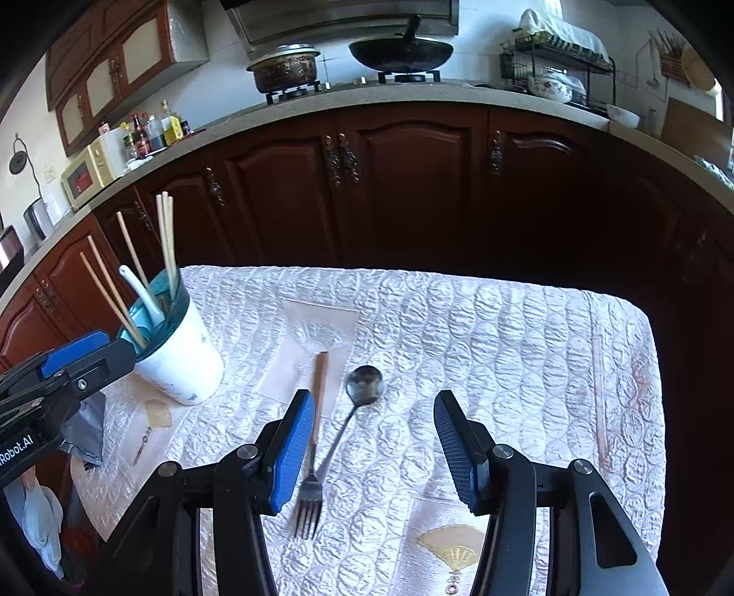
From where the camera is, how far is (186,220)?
0.819 meters

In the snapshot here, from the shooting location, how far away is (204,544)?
182mm

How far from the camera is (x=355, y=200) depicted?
0.761 meters

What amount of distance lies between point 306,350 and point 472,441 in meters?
0.282

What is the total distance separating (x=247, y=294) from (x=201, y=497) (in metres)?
0.352

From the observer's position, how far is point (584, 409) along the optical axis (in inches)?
8.92

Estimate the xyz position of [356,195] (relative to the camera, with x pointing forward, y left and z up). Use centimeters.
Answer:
(74.7, 3.5, 37.3)

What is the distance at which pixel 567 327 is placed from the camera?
0.875ft

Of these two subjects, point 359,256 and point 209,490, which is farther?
point 359,256

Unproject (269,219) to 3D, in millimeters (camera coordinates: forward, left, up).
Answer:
(824, 320, 341)

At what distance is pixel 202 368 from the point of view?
0.288 m

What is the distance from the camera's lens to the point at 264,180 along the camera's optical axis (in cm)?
72.3

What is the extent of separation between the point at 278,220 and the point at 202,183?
0.994 feet

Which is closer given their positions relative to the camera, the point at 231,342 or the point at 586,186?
the point at 231,342

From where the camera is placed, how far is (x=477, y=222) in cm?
76.2

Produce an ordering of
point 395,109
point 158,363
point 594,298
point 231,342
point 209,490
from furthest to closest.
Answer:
point 395,109 → point 231,342 → point 594,298 → point 158,363 → point 209,490

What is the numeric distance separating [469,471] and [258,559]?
2.37 inches
